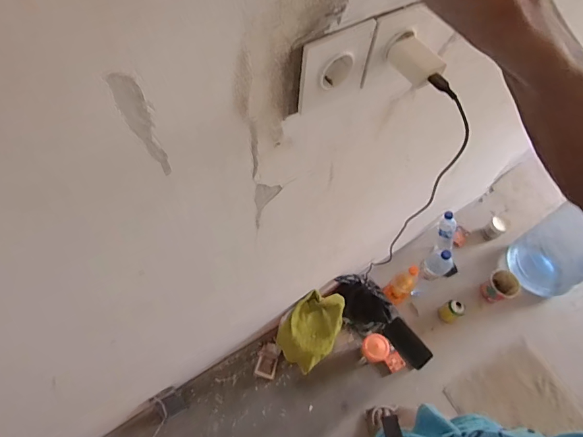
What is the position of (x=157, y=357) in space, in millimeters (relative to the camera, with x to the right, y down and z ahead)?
(-253, 261, 702)

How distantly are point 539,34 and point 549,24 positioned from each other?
0.053 feet

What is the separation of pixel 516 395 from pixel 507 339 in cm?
18.2

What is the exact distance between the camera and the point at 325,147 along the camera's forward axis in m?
0.531

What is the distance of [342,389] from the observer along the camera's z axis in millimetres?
1162

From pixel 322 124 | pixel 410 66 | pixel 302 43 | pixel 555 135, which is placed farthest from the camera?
pixel 322 124

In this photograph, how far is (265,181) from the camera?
503 millimetres

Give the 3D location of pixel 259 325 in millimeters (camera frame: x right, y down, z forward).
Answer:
(-80, 271, 945)

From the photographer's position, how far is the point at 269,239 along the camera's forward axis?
2.135 feet

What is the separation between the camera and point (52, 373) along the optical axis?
60.0cm

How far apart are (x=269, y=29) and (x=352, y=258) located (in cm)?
73.6

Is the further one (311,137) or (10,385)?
(10,385)

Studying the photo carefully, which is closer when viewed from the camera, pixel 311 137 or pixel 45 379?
pixel 311 137

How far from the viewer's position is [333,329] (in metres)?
1.094

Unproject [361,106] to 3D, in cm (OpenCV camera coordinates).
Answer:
(9.3, -14.9, 49.4)

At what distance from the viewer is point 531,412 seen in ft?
4.024

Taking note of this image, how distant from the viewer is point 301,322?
1.089 metres

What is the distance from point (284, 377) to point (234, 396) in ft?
0.533

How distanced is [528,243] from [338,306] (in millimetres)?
795

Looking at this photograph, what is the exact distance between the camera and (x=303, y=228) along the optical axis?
0.700 m

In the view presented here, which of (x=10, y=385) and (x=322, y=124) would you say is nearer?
(x=322, y=124)

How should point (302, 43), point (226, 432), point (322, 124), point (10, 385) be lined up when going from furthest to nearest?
point (226, 432)
point (10, 385)
point (322, 124)
point (302, 43)

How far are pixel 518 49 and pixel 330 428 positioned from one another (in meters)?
1.141
